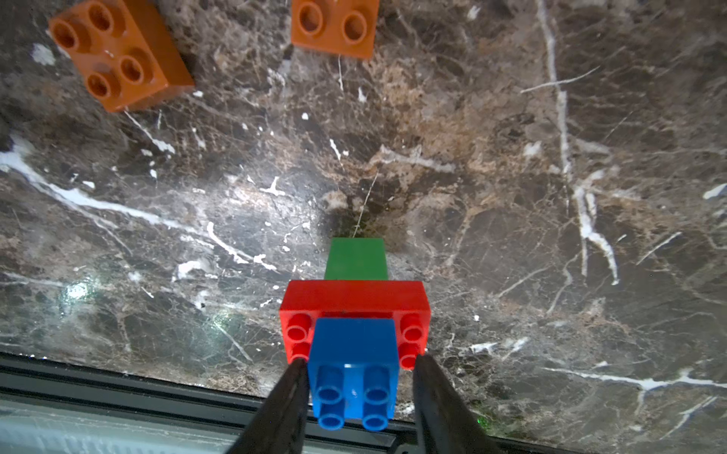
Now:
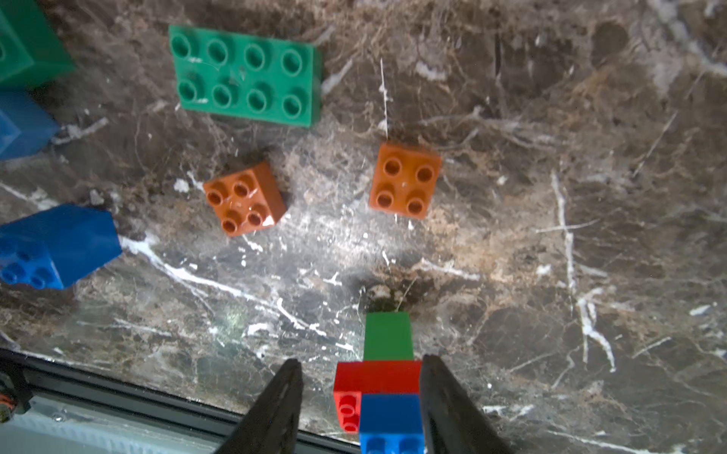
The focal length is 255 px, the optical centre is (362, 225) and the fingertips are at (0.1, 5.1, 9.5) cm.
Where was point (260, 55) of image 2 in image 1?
out of view
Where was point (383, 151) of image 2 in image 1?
out of view
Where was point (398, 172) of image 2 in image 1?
out of view
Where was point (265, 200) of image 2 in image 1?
[147, 45]
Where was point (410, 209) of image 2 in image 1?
[348, 32]
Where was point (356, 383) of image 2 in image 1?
[311, 302]
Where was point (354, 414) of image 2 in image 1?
[306, 340]
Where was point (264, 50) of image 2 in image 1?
out of view
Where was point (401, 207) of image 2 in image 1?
[337, 34]
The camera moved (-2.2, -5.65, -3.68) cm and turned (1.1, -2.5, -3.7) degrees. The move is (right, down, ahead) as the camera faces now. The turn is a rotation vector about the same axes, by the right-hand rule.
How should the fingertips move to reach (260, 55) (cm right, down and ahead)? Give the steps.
Match in image 1: out of view, so can't triangulate
Depth ≈ 11.3 cm
Right of the camera ≈ -4.6 cm
Down from the camera ≈ -7.1 cm
Offset = (right, down, depth) − fingertips = (-4.6, -7.1, 11.3) − (0.1, 5.1, 9.5) = (-4.7, -12.2, 1.8) cm
If I closed now, would that point be between the fingertips? no
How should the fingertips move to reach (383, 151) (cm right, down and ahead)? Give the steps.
Match in image 1: out of view, so can't triangulate
Depth ≈ 12.6 cm
Right of the camera ≈ 1.0 cm
Down from the camera ≈ -3.4 cm
Offset = (right, down, depth) − fingertips = (1.0, -3.4, 12.6) − (0.1, 5.1, 9.5) = (0.9, -8.5, 3.1) cm
If I closed now, would that point be between the fingertips? no
